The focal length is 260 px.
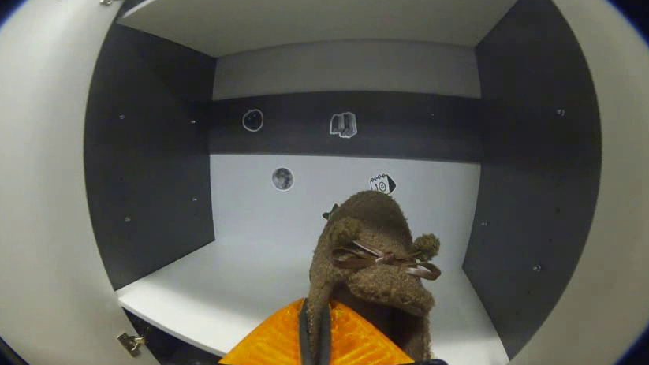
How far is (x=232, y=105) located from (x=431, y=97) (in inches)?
14.18

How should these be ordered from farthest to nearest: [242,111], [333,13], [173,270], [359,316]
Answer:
[242,111], [173,270], [333,13], [359,316]

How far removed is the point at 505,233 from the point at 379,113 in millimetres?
276

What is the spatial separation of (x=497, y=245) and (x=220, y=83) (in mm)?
571

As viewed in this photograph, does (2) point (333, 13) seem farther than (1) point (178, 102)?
No

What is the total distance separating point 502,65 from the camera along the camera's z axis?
0.234 meters

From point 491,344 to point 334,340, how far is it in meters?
0.240

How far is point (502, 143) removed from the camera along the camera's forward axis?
27.1cm

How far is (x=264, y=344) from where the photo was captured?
8.3cm

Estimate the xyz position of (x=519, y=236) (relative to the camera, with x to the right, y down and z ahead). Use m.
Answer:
(0.217, 0.063, 0.211)

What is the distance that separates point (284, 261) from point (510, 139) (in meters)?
0.422

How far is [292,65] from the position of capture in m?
0.407

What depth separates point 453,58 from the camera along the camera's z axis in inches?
13.26

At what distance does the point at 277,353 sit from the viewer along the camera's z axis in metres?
0.077

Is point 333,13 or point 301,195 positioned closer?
point 333,13

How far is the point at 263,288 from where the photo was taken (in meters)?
0.329

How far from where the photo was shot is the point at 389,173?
0.397 metres

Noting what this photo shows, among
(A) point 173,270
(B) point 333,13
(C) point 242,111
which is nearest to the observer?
(B) point 333,13

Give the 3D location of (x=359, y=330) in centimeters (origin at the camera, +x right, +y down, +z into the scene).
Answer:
(1.7, 7.8, 9.7)

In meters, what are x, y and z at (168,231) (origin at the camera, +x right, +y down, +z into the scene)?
(-0.264, 0.091, 0.359)

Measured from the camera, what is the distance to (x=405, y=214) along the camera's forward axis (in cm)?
40.0

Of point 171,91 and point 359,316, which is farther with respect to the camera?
point 171,91

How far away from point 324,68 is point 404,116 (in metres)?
0.164
